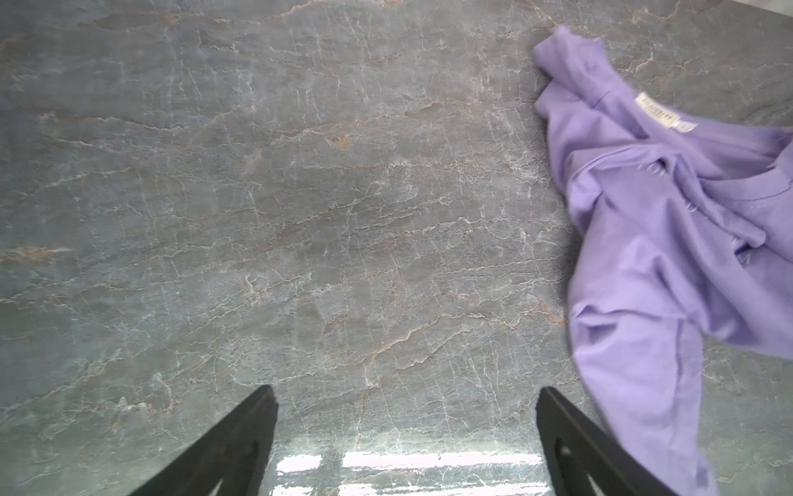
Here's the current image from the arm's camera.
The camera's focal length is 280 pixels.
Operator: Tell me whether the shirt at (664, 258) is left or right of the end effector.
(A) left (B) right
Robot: (B) right
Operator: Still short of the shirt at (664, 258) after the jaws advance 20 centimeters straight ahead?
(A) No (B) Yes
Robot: (A) No
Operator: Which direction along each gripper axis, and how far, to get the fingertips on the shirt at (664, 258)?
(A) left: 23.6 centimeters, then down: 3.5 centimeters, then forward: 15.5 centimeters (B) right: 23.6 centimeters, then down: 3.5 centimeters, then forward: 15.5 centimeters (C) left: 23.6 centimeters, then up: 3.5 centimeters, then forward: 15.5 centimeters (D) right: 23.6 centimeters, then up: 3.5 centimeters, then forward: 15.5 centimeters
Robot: (B) right: 23.6 centimeters, then down: 3.5 centimeters, then forward: 15.5 centimeters
